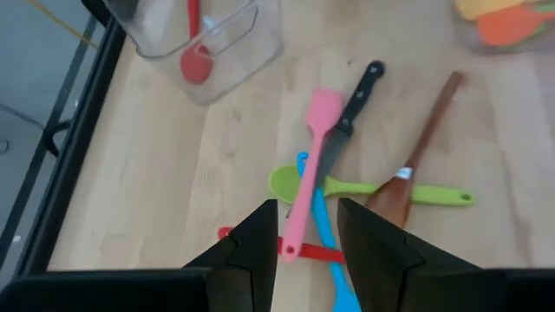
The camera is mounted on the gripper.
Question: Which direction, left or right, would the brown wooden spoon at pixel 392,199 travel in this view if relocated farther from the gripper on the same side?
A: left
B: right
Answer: B

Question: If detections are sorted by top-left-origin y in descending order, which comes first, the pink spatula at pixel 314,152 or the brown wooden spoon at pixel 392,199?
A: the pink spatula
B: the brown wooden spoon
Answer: B

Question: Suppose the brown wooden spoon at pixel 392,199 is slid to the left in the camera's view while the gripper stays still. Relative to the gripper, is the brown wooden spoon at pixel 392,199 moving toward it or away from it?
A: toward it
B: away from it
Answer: A

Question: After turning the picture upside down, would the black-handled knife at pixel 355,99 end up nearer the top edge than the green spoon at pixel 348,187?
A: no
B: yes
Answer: A

